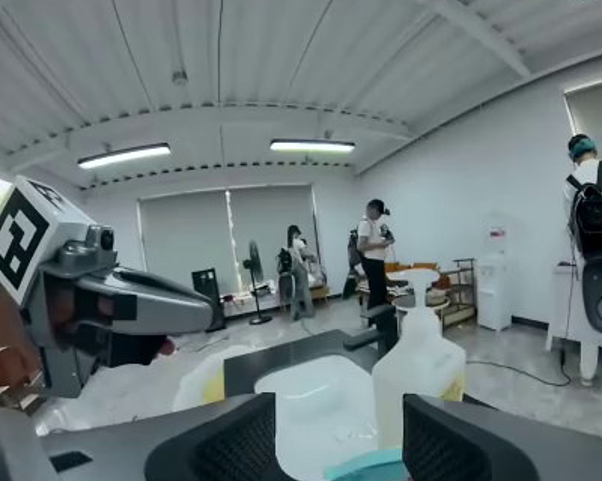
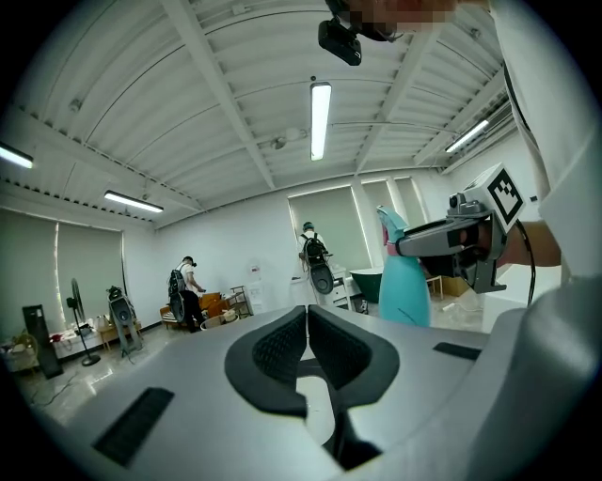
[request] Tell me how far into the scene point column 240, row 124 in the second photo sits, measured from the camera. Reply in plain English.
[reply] I'd estimate 4ft.
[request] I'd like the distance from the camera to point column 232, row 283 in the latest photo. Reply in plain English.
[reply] Point column 232, row 283 in the latest photo sits about 9ft away.
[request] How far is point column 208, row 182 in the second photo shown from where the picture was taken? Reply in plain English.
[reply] 8ft.
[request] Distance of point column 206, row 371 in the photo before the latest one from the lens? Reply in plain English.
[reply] Looks like 4ft.
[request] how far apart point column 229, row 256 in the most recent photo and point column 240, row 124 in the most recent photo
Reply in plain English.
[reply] Close to 8ft.
